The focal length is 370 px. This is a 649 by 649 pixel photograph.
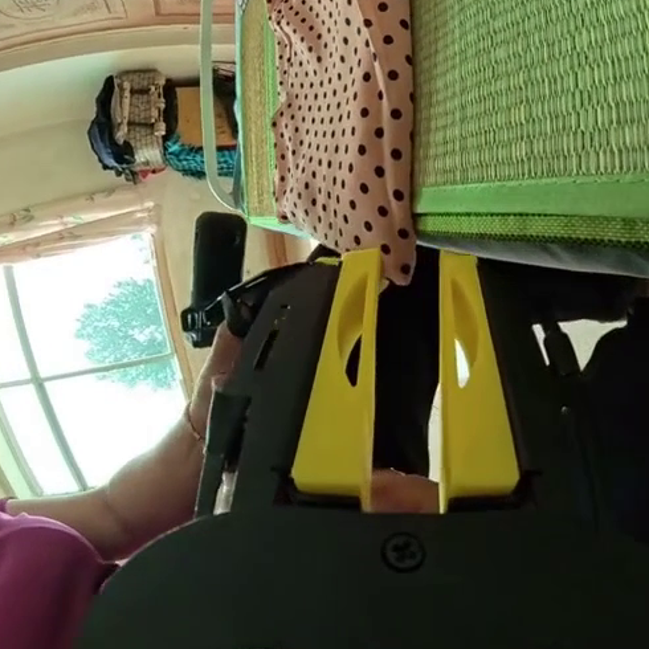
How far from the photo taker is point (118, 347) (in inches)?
124.77

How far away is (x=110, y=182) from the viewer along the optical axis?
2.52m

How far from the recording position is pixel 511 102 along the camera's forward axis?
140 mm

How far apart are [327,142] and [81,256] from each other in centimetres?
326.2

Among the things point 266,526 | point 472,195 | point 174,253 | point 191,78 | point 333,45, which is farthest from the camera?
point 174,253

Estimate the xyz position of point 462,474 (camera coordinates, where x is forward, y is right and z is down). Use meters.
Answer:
(0.063, 0.024, 0.029)

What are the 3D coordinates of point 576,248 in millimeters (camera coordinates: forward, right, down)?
(135, 111, -31)

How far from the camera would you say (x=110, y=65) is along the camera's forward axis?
5.394 ft

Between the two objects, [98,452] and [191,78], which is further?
[98,452]

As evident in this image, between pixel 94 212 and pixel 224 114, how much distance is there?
1.28m

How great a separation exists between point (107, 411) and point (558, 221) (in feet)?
13.19

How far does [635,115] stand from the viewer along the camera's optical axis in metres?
0.09

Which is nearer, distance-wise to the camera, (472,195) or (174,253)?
(472,195)

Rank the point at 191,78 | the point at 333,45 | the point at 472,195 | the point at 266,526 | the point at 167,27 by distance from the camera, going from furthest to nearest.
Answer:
the point at 191,78
the point at 167,27
the point at 333,45
the point at 472,195
the point at 266,526

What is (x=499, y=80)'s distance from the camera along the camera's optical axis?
14.2 cm

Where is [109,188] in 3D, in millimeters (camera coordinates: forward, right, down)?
(2540, -1719, -963)

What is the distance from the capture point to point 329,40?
26.4cm

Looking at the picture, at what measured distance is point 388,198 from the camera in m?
0.23

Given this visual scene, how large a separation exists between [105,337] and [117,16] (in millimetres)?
2551

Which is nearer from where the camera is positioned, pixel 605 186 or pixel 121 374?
pixel 605 186

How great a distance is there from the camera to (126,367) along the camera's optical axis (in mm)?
3261

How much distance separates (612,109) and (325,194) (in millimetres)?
227

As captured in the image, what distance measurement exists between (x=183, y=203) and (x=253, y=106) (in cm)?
233.0
